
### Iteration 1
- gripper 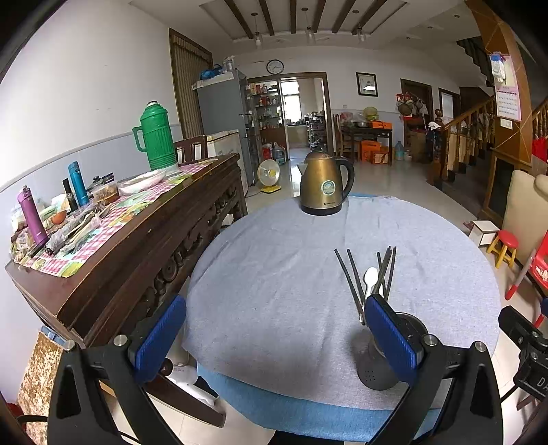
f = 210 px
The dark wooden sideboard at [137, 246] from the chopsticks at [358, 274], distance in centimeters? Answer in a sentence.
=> The real-world distance between the dark wooden sideboard at [137, 246] and the chopsticks at [358, 274] is approximately 49.3 cm.
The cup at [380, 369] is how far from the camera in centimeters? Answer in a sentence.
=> By my estimate, the cup at [380, 369] is 19.9 cm from the camera.
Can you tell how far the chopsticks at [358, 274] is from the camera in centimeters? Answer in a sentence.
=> The chopsticks at [358, 274] are at a depth of 45.3 cm.
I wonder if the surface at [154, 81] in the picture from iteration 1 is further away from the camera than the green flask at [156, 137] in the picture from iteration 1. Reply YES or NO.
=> YES.

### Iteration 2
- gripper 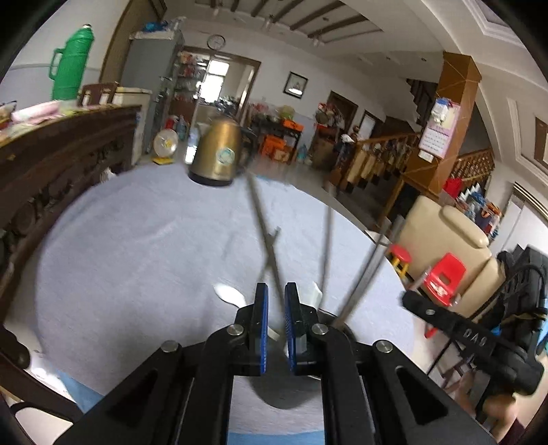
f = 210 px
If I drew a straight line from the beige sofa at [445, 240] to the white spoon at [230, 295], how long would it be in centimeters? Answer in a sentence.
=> Going straight from the beige sofa at [445, 240] to the white spoon at [230, 295] covers 195.8 cm.

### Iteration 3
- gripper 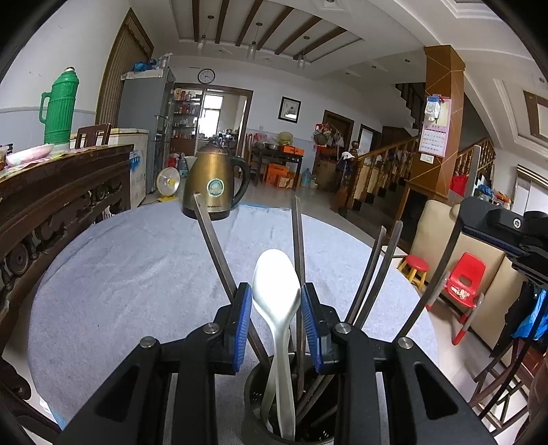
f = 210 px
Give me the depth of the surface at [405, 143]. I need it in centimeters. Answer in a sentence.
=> The camera is separated from the surface at [405, 143] by 307.6 cm.
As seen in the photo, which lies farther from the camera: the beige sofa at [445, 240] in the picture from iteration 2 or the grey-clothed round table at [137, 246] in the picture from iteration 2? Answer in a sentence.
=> Depth comparison of the beige sofa at [445, 240] in the picture from iteration 2 and the grey-clothed round table at [137, 246] in the picture from iteration 2: the farther is the beige sofa.
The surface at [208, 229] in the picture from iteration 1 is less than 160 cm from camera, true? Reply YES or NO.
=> YES.
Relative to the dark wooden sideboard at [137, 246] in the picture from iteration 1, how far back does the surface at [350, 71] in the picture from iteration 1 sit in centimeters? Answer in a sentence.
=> The camera's distance to the surface at [350, 71] in the picture from iteration 1 is greater than its distance to the dark wooden sideboard at [137, 246] in the picture from iteration 1 by 317.5 cm.
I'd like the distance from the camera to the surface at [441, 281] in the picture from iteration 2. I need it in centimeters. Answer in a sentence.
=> Seen from the camera, the surface at [441, 281] in the picture from iteration 2 lies at a depth of 130.4 cm.
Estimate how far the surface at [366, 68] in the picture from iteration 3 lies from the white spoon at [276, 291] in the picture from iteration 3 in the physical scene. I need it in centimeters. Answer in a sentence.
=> The Euclidean distance from the white spoon at [276, 291] in the picture from iteration 3 to the surface at [366, 68] in the picture from iteration 3 measures 502.8 cm.
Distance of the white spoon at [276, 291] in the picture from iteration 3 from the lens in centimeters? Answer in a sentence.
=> The distance between the camera and the white spoon at [276, 291] in the picture from iteration 3 comes out to 11.9 cm.
